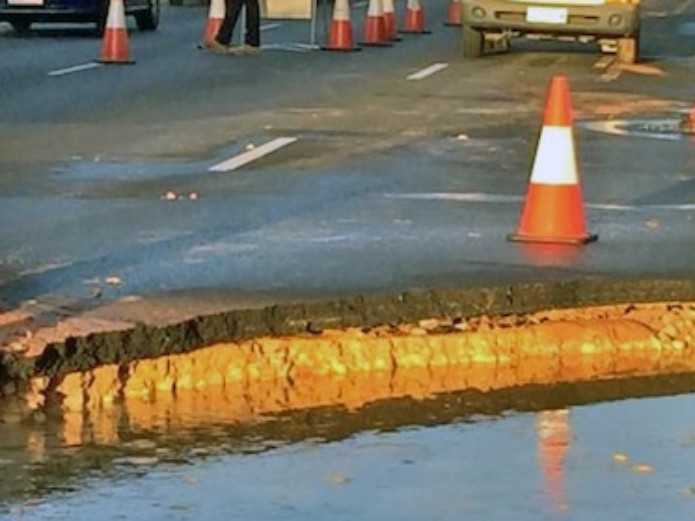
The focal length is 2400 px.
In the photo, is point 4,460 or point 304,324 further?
point 304,324

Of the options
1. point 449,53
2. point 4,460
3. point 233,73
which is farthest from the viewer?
point 449,53

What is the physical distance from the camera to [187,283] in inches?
403

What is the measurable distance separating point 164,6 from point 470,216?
2793 cm

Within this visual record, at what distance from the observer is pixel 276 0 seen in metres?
29.6

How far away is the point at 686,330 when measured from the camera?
10040mm

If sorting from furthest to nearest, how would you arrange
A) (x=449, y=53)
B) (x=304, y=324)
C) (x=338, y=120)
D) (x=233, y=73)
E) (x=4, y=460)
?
(x=449, y=53), (x=233, y=73), (x=338, y=120), (x=304, y=324), (x=4, y=460)

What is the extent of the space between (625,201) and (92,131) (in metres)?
5.14

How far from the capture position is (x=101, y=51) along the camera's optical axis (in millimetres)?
26829

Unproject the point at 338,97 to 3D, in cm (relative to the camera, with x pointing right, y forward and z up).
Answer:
(-8, 2108, 143)

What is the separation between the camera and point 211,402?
8.75 metres

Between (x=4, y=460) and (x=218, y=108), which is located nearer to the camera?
(x=4, y=460)

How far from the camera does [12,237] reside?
1178cm

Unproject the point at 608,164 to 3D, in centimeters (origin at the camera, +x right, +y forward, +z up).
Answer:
(173, 1600, 64)

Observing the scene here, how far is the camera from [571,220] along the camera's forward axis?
38.5ft

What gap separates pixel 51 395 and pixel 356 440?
119cm

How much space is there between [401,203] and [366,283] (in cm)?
316

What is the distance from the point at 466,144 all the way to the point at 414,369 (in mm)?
7800

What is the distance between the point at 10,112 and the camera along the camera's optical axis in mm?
19024

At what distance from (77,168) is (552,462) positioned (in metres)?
7.58

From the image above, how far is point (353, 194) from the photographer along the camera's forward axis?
1386cm

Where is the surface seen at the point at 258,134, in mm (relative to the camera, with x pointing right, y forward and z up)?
(-651, 17467, 914)
